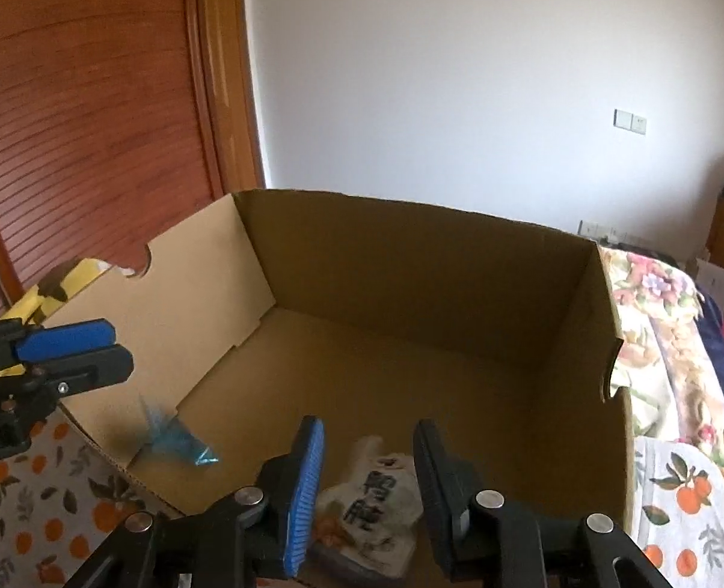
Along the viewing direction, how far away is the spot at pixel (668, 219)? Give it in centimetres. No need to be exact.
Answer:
That's 136 cm.
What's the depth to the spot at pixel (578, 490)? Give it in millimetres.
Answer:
I'd say 113 mm.
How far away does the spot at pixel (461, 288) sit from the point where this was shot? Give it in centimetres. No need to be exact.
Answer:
Depth: 27 cm.
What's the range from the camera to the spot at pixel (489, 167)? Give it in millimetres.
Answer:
Roughly 1665 mm from the viewpoint.
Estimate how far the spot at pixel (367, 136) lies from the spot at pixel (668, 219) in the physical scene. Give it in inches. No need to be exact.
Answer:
roughly 64 in
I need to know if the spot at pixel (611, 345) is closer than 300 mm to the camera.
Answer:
Yes
